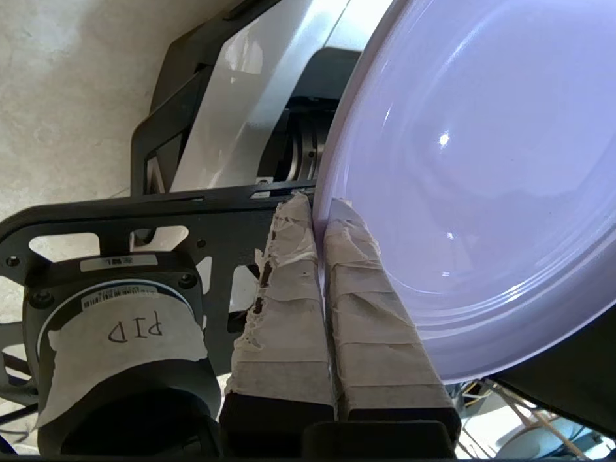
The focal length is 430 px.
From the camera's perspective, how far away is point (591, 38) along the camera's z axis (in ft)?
0.54

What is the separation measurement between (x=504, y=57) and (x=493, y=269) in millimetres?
93

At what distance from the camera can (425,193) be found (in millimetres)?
170

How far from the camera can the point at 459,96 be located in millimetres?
156

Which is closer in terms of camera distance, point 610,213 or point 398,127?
point 398,127

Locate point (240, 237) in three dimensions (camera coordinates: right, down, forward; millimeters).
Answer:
(-51, 5, 315)

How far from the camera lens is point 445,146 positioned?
0.16m

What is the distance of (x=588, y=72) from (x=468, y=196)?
0.06m

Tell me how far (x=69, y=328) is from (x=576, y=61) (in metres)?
0.29

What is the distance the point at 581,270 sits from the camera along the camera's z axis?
205 millimetres

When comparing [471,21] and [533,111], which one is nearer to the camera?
[471,21]

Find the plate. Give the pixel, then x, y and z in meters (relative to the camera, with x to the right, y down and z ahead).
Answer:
(508, 174), at (0.083, -0.024, 0.182)

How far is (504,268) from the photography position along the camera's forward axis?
8.00 inches

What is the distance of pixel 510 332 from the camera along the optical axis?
20.1cm

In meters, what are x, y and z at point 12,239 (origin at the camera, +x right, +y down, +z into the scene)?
(-0.180, 0.005, 0.246)

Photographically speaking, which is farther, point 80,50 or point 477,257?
point 80,50

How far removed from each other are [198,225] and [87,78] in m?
0.52

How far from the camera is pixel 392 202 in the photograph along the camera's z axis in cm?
16.3
